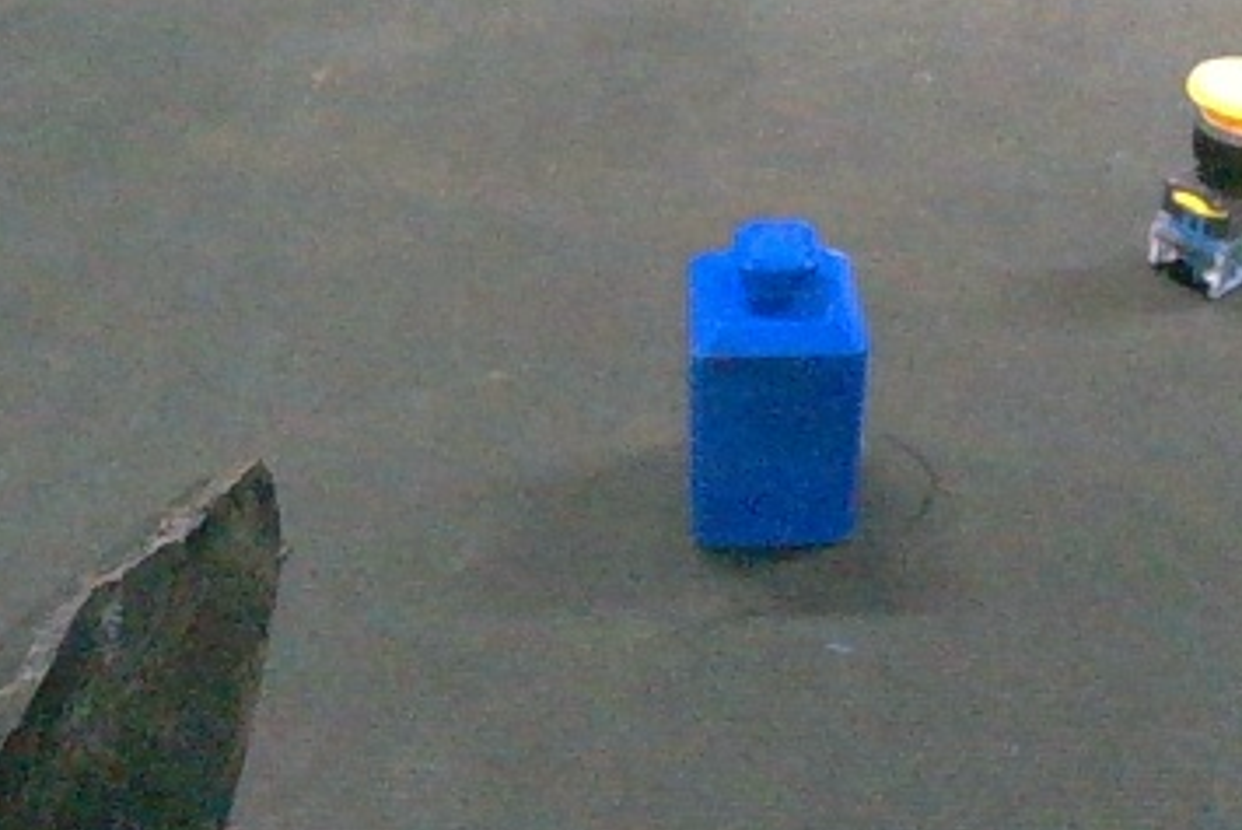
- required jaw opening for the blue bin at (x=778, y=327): 1.8 inches
